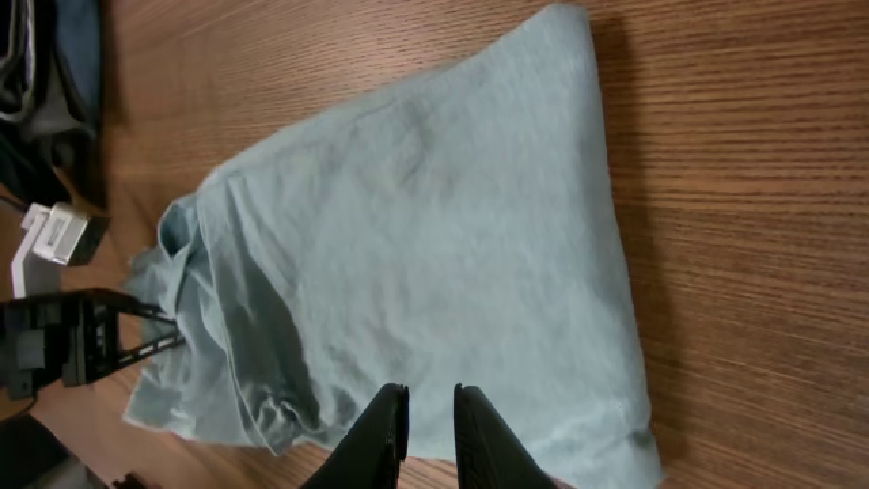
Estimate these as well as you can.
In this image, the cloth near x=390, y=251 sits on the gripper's left.
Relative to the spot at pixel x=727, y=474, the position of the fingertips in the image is higher.
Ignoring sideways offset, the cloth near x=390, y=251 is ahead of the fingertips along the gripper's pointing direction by 127 millimetres.
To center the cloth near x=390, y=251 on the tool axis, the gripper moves 21 millimetres to the left and 25 millimetres down.
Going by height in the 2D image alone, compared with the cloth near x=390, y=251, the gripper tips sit lower.
